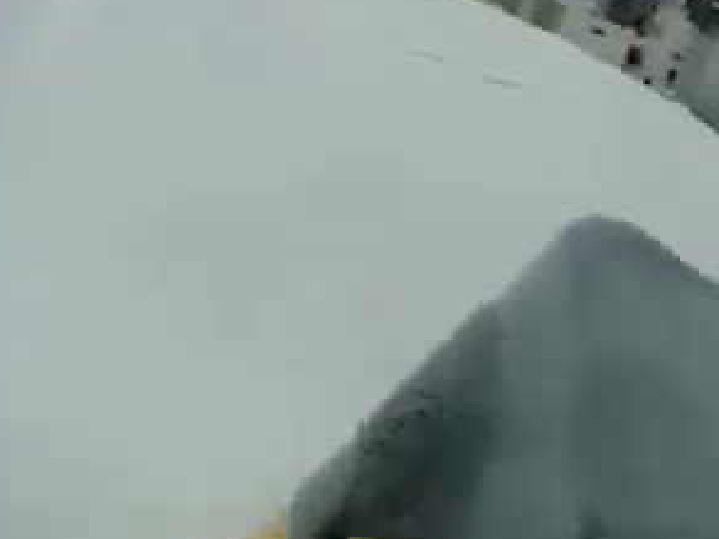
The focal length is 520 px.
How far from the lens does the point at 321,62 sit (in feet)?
1.284

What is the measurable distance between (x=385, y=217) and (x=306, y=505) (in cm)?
15.1

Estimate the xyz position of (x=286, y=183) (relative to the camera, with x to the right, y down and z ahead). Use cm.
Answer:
(-3.4, -4.1, 24.6)

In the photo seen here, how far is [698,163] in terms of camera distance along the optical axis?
2.078 feet

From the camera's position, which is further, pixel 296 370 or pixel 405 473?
pixel 296 370

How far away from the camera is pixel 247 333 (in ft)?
0.564

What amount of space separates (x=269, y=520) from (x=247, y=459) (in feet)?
0.064

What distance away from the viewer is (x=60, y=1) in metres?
0.399

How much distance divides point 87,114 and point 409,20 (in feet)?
1.572

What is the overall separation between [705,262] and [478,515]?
0.356 metres

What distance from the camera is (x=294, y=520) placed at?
12.4 cm

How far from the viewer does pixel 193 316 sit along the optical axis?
170 mm

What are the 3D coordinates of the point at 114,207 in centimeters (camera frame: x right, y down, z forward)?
(-10.0, -2.7, 19.8)

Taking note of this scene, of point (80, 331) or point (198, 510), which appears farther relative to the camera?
point (80, 331)

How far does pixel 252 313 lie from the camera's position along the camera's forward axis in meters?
0.179

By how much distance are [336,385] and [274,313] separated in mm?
35

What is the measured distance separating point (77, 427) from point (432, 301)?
0.142m

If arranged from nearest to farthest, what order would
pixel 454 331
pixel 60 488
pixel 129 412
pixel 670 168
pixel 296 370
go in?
1. pixel 60 488
2. pixel 129 412
3. pixel 296 370
4. pixel 454 331
5. pixel 670 168

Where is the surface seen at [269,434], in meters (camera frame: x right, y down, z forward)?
(-0.026, 0.048, 0.146)

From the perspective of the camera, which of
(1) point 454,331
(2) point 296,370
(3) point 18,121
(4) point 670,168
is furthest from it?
(4) point 670,168

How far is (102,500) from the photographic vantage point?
114 mm

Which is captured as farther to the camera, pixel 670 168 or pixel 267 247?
pixel 670 168

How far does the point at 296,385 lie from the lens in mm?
162
